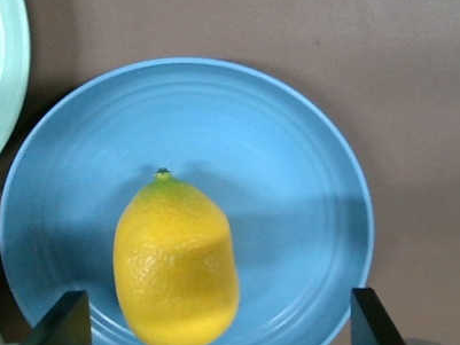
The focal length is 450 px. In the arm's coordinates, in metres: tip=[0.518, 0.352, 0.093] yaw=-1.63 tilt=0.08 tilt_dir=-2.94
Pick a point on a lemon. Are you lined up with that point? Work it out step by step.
Lemon: pixel (176, 265)
Spot straight below the gripper: (224, 239)
Gap right in the picture: about -0.022 m
Gap up in the picture: about -0.005 m
Picture right, in the arm's axes = (cos(yaw), sin(yaw)) = (cos(-1.63), sin(-1.63)) = (-0.059, -0.998)
Picture up, in the arm's axes = (-sin(yaw), cos(yaw)) = (0.998, -0.059)
Move = gap right * picture right + gap up * picture up = -0.022 * (-0.059, -0.998) + (-0.005) * (0.998, -0.059) = (-0.004, 0.022) m
Target = tip + move = (0.518, 0.352) + (-0.004, 0.022) = (0.514, 0.374) m
Distance to move = sqrt((-0.004)^2 + 0.022^2) = 0.022 m
Lined up (within 0.02 m)? 0.022 >= 0.02, so no
